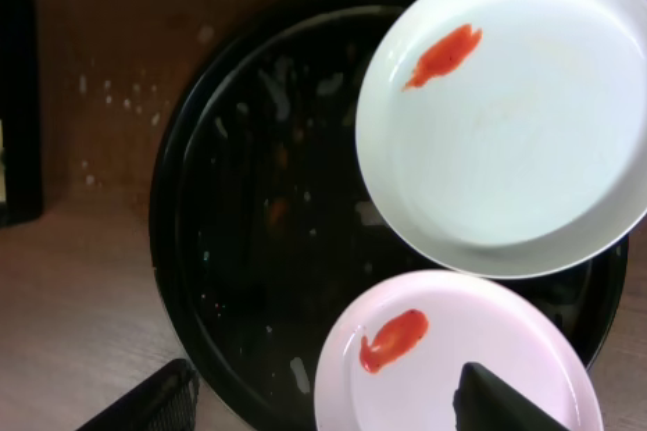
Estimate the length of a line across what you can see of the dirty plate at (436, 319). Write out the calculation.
Physical size ~ 17.5 cm
Opposite edges: (316, 384), (575, 354)
Size in the image = sqrt((575 - 316)**2 + (384 - 354)**2) = 261 px
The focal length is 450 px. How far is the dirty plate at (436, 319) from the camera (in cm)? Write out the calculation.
Distance from the camera = focal length * physical size / size in the image = 450 * 17.5 / 261 = 30.2 cm
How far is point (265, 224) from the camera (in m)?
0.376
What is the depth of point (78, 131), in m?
0.470
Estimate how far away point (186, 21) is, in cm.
40.5
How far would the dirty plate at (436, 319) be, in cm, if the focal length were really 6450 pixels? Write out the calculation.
Distance from the camera = focal length * physical size / size in the image = 6450 * 17.5 / 261 = 432.5 cm
